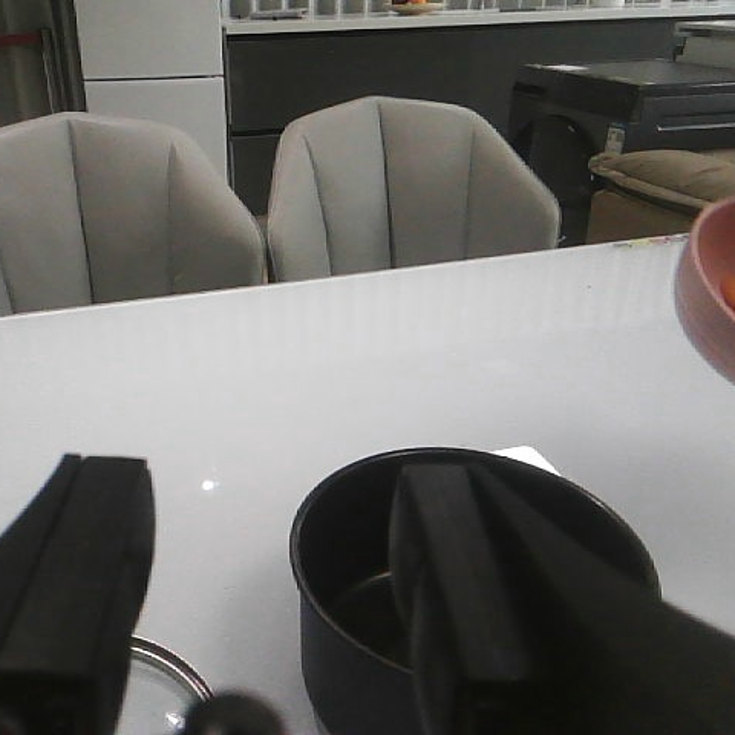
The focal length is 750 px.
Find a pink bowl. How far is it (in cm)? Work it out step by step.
Location: (723, 248)
Edge pixels: (718, 202), (718, 371)
Size in the image = 371 − 202 = 169 px
True size ≈ 9.3 cm
Depth = focal length × true size ÷ size in the image = 750 × 9.3 ÷ 169 = 41.3 cm
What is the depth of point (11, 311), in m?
1.087
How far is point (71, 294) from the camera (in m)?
1.139
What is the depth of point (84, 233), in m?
1.141
